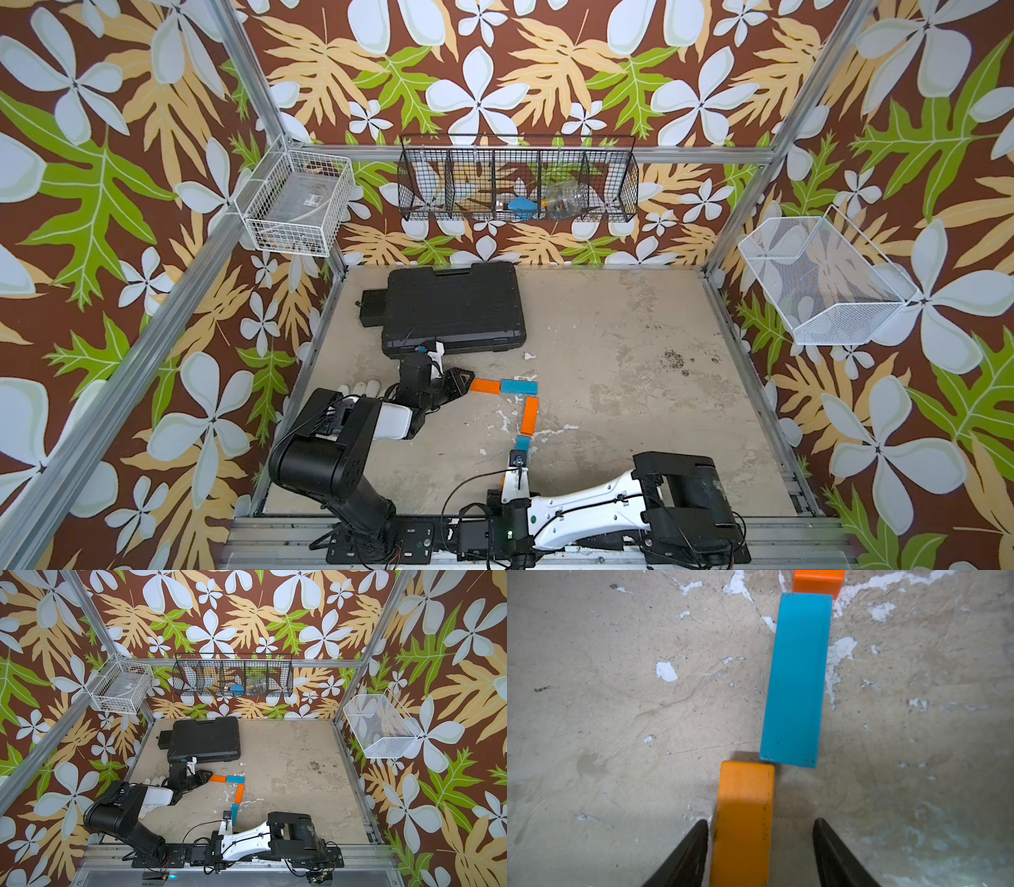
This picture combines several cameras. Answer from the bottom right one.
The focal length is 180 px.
The physical width of the blue bar near (797, 680) comes out to 1.1 inches.
Judging from the image, the blue bar near (797, 680) is about 3.5 inches long.
